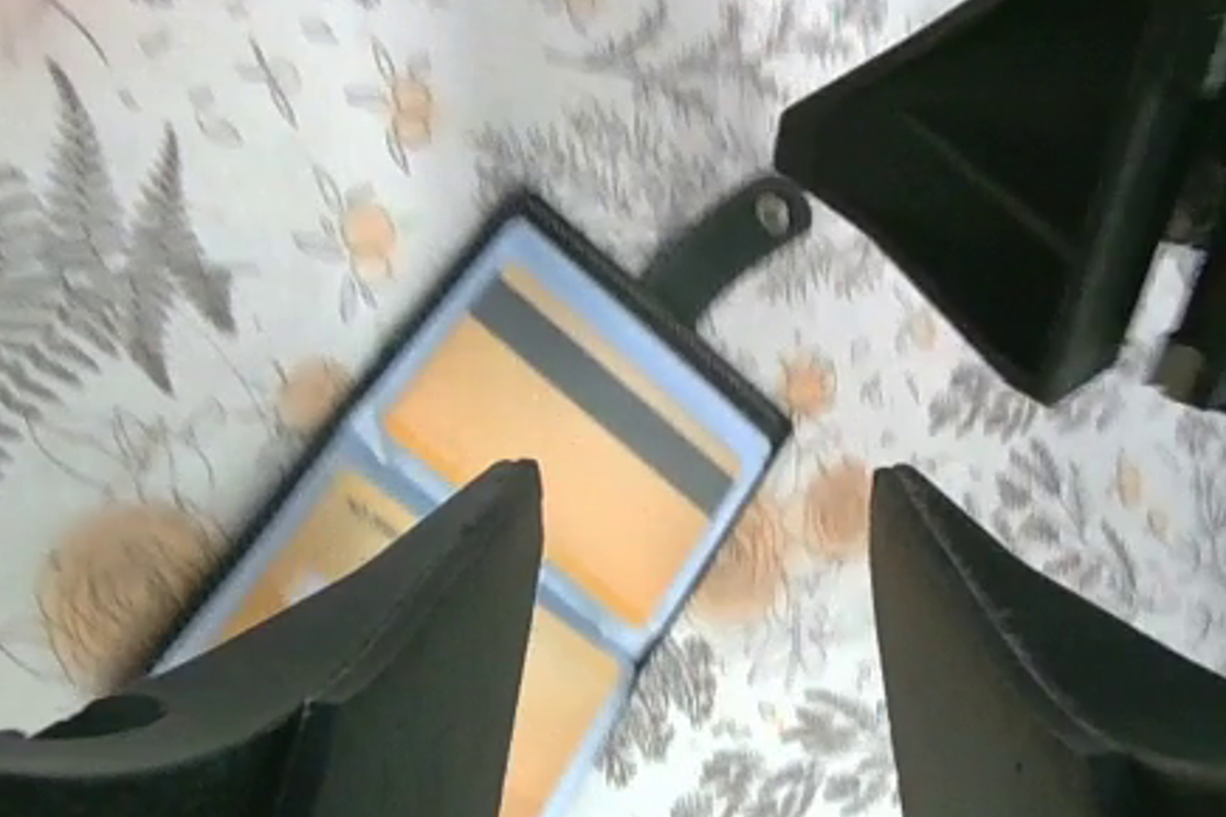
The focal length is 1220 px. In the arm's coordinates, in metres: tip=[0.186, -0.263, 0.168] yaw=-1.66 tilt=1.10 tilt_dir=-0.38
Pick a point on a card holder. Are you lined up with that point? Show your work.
Card holder: pixel (548, 367)
Where the gripper would land, going straight down: (376, 507)
Error right in the image ≈ 0.038 m
Error up in the image ≈ 0.035 m
Image right, in the arm's axes = (cos(yaw), sin(yaw)) = (cos(-1.66), sin(-1.66)) = (-0.089, -0.996)
Image up, in the arm's axes = (-sin(yaw), cos(yaw)) = (0.996, -0.089)
Move = error right × image right + error up × image up = 0.038 × (-0.089, -0.996) + 0.035 × (0.996, -0.089) = (0.031, -0.041) m
Target = tip + move = (0.186, -0.263) + (0.031, -0.041) = (0.217, -0.304) m
Distance to move = √(0.031² + (-0.041)²) = 0.051 m
Lined up (within 0.02 m)? 0.051 ≥ 0.02, so no
